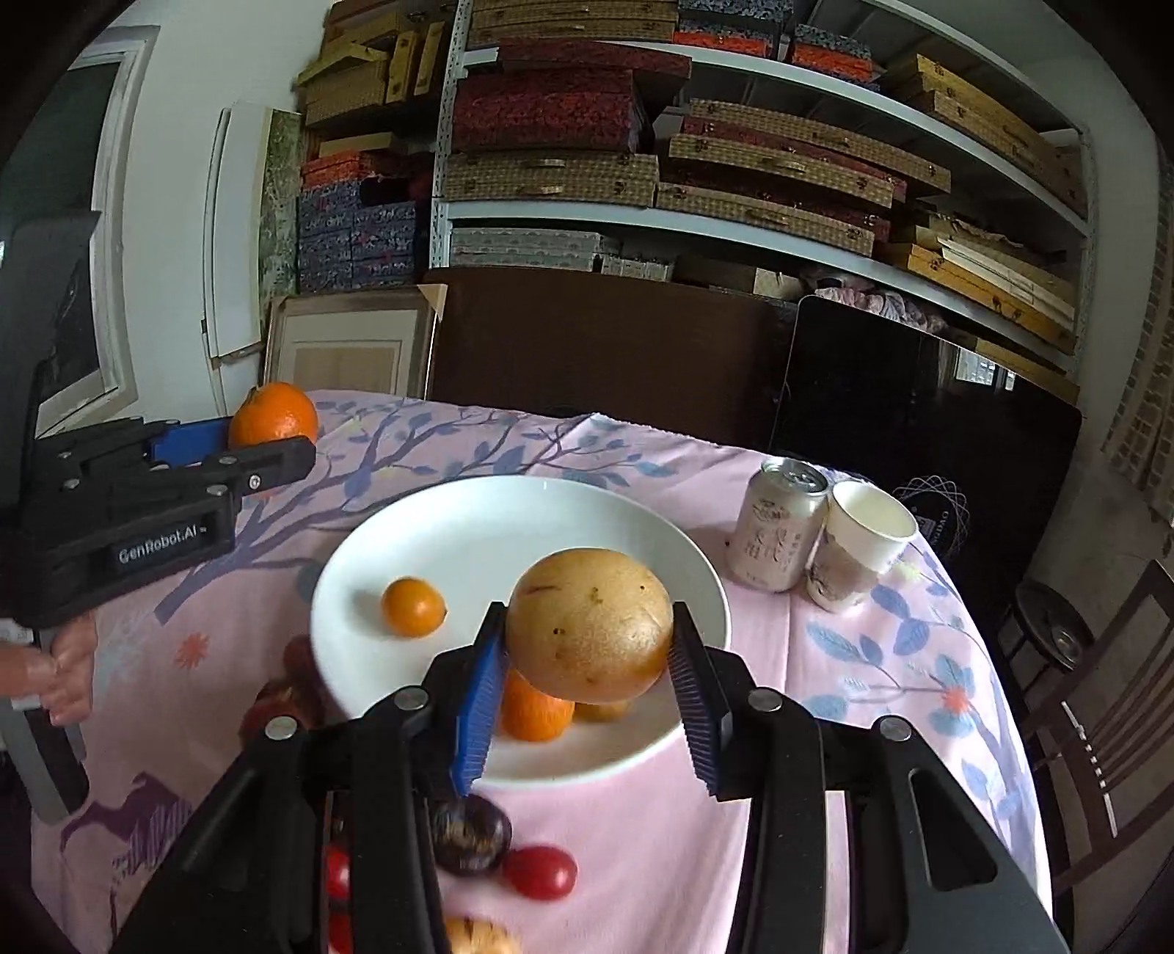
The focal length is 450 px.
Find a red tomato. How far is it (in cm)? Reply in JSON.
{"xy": [544, 872], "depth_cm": 13.8}
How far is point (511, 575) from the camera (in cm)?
31.8
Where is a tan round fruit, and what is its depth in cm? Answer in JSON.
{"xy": [588, 621], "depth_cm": 10.0}
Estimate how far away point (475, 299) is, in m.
1.057
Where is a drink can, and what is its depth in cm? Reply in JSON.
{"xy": [784, 505], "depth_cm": 29.3}
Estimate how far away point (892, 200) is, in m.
0.748
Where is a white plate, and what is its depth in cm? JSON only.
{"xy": [475, 534], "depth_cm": 34.4}
